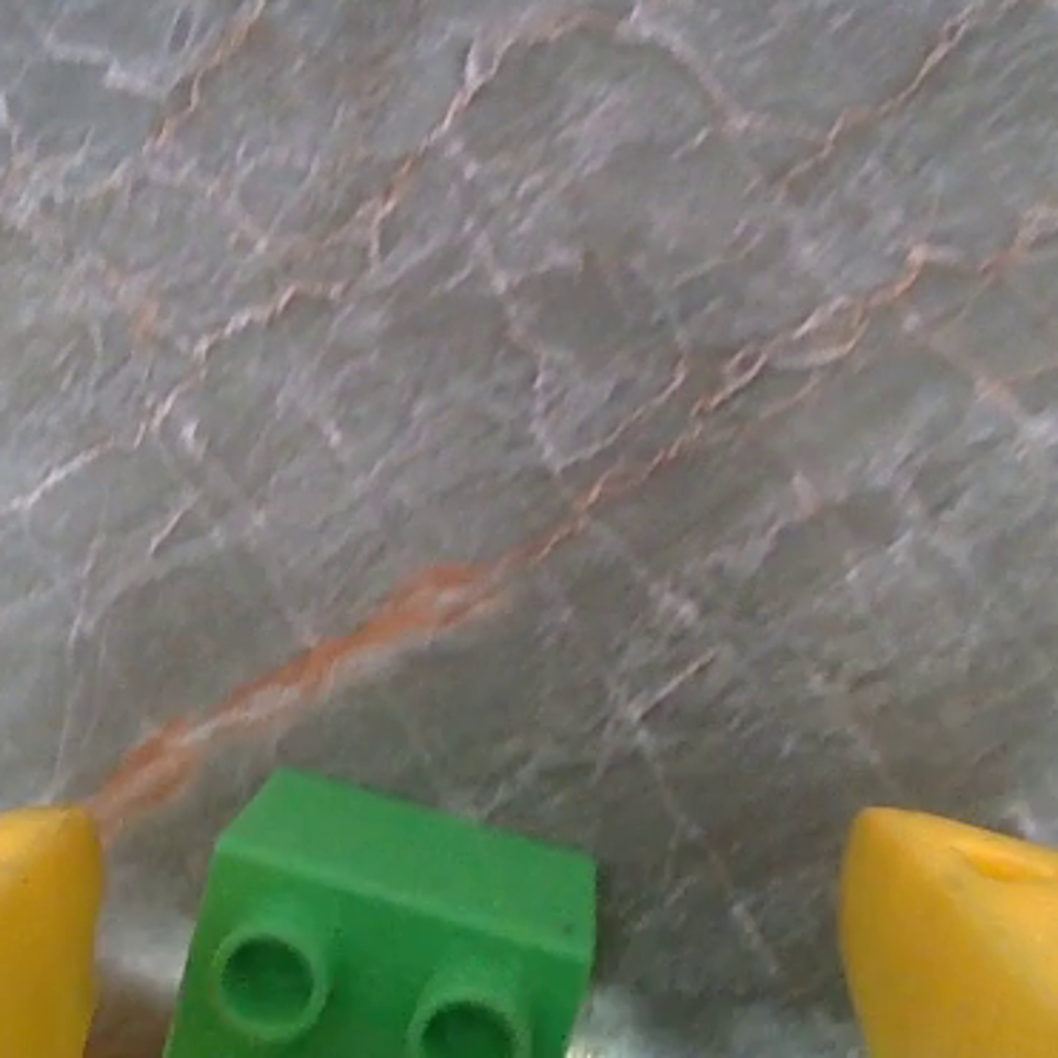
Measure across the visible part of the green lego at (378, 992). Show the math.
Real size: about 3.0 cm
Endpoints: (193, 946), (567, 1040)
Size in pixels = sqrt((567 - 193)^2 + (1040 - 946)^2) = 386 px
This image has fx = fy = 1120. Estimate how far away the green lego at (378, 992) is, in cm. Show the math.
Depth = focal length * real size / size in pixels = 1120 * 3.0 / 386 = 8.7 cm
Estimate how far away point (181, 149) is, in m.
0.107
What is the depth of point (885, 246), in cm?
10.0
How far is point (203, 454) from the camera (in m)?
0.108
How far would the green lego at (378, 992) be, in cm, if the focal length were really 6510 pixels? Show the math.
Depth = focal length * real size / size in pixels = 6510 * 3.0 / 386 = 50.6 cm
